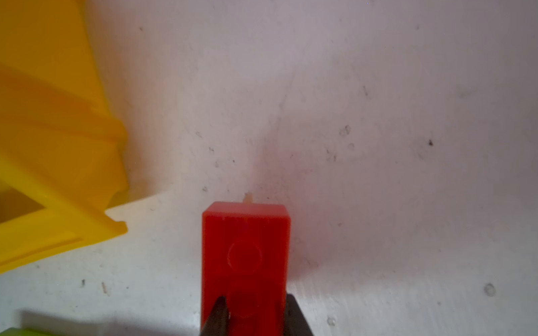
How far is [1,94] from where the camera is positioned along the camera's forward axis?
0.070 metres

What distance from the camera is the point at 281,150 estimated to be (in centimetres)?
12.8

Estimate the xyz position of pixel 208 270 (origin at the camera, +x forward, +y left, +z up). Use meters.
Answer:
(0.080, 0.023, -0.036)

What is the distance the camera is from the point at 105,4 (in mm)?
141

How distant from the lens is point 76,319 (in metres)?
0.136

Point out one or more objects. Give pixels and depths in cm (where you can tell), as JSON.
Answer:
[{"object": "red brick", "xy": [246, 244]}, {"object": "yellow bin", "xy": [29, 119], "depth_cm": 7.8}, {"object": "desk", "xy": [393, 119], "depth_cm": 12.4}]

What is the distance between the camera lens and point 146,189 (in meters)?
0.134

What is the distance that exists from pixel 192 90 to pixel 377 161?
11.0 cm

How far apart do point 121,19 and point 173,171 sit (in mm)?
97

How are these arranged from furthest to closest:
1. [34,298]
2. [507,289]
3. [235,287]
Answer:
[34,298]
[507,289]
[235,287]

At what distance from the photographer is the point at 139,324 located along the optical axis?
132 mm

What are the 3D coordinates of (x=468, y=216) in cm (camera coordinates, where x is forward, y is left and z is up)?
(11.9, -9.8, -2.3)

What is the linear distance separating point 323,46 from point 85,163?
5.32 inches

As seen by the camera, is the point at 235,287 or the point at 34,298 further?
the point at 34,298

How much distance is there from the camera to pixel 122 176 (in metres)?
0.132

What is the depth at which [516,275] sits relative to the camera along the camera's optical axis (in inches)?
4.59

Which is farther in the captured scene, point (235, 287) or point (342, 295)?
point (342, 295)

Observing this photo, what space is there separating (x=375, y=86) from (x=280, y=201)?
3.01 inches
